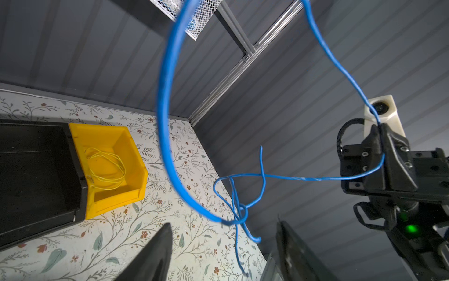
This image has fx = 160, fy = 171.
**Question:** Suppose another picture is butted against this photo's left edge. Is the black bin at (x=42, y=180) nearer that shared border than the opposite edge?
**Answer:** yes

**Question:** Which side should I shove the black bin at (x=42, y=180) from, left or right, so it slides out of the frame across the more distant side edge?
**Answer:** left

